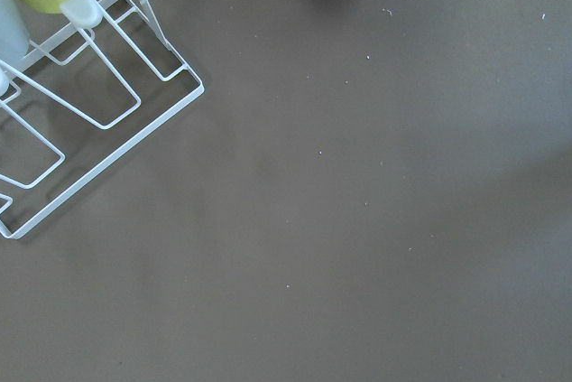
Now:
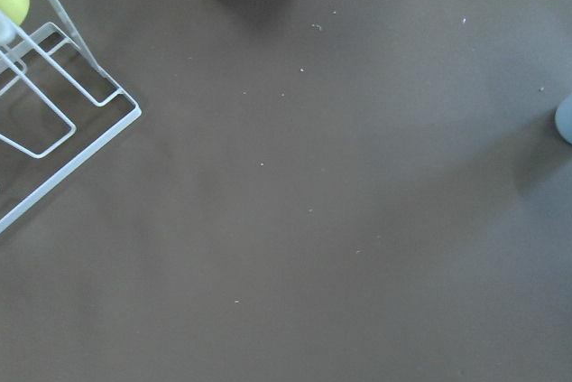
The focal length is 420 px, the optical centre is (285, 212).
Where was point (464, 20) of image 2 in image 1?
[543, 15]
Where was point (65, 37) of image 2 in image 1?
[132, 5]
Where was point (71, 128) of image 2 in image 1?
[136, 101]
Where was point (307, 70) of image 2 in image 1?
[373, 58]
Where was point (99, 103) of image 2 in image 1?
[164, 77]
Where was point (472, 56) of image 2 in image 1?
[546, 55]
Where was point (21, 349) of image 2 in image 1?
[82, 312]
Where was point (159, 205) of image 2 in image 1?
[217, 185]
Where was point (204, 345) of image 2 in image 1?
[252, 324]
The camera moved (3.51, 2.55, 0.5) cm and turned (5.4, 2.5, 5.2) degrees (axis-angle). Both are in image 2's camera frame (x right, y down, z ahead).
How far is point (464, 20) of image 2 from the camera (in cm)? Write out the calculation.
In image 1: (543, 15)
Lens distortion: small
Corrected for the turn = (543, 15) rotated by (-5.4, -2.5, -5.2) degrees = (493, 45)
Shift in x = 493 − 464 = 29 px
Pixels from centre = 493 − 285 = 208 px
Depth = (focal length × move right − pixels from centre × move ahead) ÷ shift = (420 × 3.51 − 208 × 0.5) ÷ 29 = (1474.2 − 104) ÷ 29 = 1370.2 ÷ 29 = 47.2 cm
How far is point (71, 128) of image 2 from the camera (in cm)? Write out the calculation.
In image 1: (136, 101)
Lens distortion: small
Corrected for the turn = (136, 101) rotated by (-5.4, -2.5, -5.2) degrees = (110, 156)
Shift in x = 110 − 71 = 39 px
Pixels from centre = 110 − 285 = -175 px
Depth = (focal length × move right − pixels from centre × move ahead) ÷ shift = (420 × 3.51 − (-175) × 0.5) ÷ 39 = (1474.2 − (-87.5)) ÷ 39 = 1561.7 ÷ 39 = 40.0 cm
